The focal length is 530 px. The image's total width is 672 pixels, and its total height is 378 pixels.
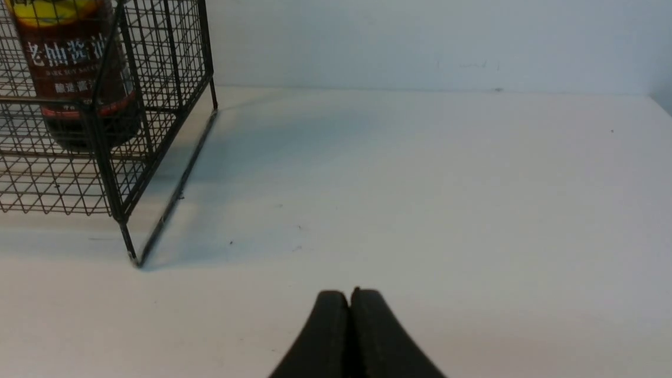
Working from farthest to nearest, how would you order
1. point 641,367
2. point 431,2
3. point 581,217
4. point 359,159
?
1. point 431,2
2. point 359,159
3. point 581,217
4. point 641,367

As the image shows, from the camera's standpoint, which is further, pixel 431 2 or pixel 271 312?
pixel 431 2

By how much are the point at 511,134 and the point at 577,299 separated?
210 millimetres

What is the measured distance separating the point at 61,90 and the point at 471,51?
1.266 ft

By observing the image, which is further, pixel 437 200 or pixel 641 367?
pixel 437 200

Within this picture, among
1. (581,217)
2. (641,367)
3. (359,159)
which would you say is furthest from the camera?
(359,159)

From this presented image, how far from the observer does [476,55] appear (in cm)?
55.8

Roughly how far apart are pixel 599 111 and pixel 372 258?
32.4 centimetres

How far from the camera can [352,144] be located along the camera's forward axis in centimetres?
49.2

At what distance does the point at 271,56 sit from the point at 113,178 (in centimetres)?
29.1

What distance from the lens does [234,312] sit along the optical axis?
0.325 meters

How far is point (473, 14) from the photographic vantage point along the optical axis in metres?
0.534

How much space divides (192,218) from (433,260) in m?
0.181

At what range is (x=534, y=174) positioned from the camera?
451mm

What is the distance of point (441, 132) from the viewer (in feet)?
1.679

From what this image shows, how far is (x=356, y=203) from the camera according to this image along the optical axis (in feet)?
1.374

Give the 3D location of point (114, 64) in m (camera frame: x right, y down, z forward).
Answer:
(-0.152, -0.085, 0.368)

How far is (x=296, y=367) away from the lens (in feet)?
0.272

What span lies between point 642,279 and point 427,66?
306mm

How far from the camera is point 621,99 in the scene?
1.860ft

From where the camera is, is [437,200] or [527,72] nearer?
[437,200]

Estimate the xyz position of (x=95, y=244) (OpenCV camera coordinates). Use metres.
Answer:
(-0.169, 0.039, 0.377)

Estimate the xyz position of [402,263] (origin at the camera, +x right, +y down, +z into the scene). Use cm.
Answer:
(4.5, 5.0, 36.2)
